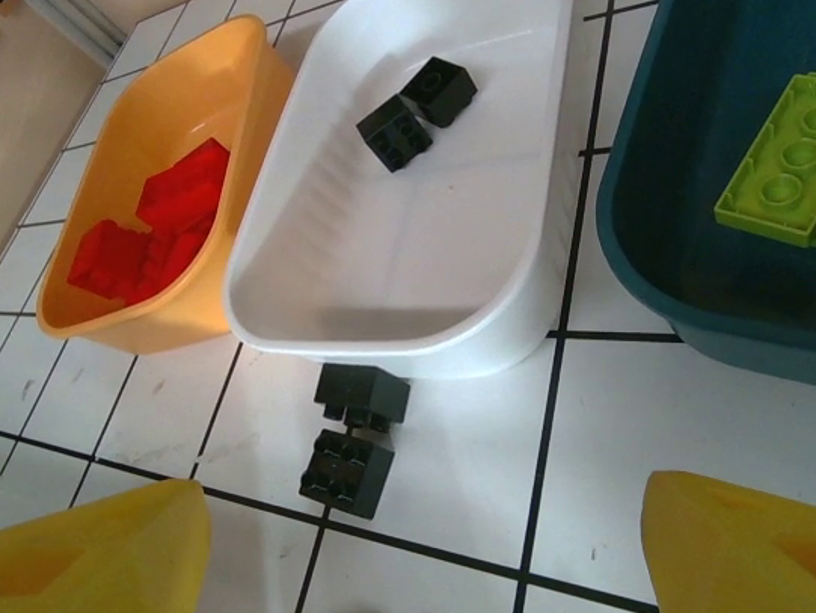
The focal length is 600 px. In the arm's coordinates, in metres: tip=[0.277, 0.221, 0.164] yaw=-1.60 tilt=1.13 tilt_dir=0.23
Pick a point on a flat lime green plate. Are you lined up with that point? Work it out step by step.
Flat lime green plate: pixel (801, 162)
Spot straight below the gripper: (637, 607)
Error right in the image ≈ 0.095 m
Error up in the image ≈ 0.133 m
Image right, in the arm's axes = (cos(yaw), sin(yaw)) = (cos(-1.60), sin(-1.60)) = (-0.029, -1.000)
Image up, in the arm's axes = (-sin(yaw), cos(yaw)) = (1.000, -0.029)
Move = error right × image right + error up × image up = 0.095 × (-0.029, -1.000) + 0.133 × (1.000, -0.029) = (0.130, -0.099) m
Target = tip + move = (0.277, 0.221) + (0.130, -0.099) = (0.407, 0.122) m
Distance to move = √(0.130² + (-0.099)²) = 0.163 m
Lined up (within 0.02 m)? 0.163 ≥ 0.02, so no
